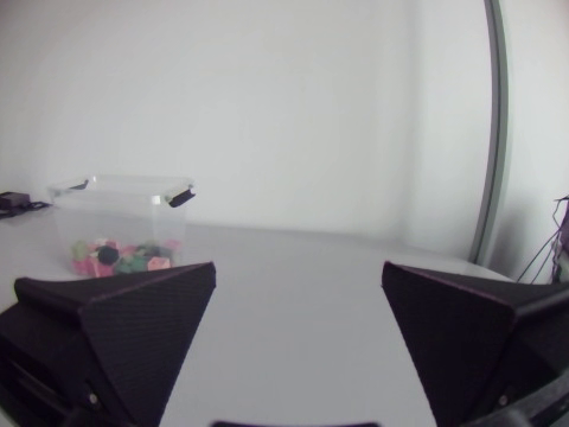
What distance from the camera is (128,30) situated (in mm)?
658

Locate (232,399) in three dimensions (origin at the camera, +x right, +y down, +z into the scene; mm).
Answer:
(-59, 202, 239)

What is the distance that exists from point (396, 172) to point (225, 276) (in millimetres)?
592

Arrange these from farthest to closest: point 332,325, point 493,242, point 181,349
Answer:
point 493,242 → point 332,325 → point 181,349

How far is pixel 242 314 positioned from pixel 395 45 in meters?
0.84

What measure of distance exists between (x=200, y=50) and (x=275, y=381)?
84.4cm

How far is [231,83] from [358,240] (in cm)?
59.4

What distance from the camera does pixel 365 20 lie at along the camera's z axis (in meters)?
0.65

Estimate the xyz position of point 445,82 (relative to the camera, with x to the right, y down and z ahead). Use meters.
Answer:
(0.525, -0.429, 0.696)

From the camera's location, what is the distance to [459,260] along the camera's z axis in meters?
0.61

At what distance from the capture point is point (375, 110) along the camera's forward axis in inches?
28.86

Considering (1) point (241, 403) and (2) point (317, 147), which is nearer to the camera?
(1) point (241, 403)

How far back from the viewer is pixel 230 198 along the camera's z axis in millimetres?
809

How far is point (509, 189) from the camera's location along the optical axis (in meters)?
0.79

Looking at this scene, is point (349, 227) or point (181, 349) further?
point (349, 227)

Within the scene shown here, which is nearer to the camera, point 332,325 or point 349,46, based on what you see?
point 332,325

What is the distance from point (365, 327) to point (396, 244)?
41.8 centimetres

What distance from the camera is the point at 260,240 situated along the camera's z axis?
722 millimetres

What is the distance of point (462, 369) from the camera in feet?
0.17

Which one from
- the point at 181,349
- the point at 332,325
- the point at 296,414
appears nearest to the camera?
the point at 181,349

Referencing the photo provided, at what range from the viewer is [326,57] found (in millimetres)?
694

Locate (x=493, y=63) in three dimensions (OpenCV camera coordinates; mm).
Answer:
(561, -402, 478)

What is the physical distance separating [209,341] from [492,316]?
14.00 inches
